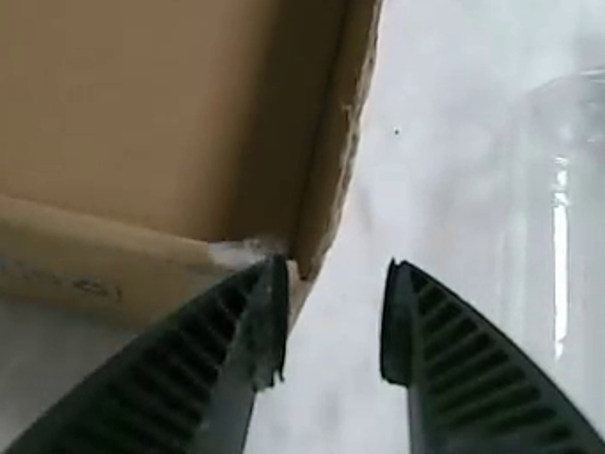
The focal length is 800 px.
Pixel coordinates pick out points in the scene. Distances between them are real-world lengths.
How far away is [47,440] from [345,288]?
5.70 inches

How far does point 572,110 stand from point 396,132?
65 millimetres

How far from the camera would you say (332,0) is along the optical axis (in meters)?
0.281

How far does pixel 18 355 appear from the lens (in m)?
0.216

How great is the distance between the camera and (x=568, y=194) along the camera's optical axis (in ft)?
0.851

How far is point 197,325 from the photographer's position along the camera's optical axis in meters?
0.122

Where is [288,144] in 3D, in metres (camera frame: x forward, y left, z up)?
(0.256, 0.005, 0.027)

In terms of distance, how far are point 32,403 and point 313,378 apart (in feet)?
0.241

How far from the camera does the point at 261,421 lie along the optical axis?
216 mm

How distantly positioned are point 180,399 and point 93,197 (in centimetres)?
14.7

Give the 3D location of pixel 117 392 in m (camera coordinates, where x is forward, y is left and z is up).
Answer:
(0.107, 0.024, -0.022)

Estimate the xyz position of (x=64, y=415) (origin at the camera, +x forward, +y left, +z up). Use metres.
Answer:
(0.102, 0.030, -0.023)

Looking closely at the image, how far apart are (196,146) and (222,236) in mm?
32

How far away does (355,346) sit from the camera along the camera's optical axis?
0.229 m

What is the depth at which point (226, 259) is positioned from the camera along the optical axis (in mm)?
148

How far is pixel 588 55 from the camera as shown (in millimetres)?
285

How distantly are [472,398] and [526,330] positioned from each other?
143 mm

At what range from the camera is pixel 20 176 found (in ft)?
0.792
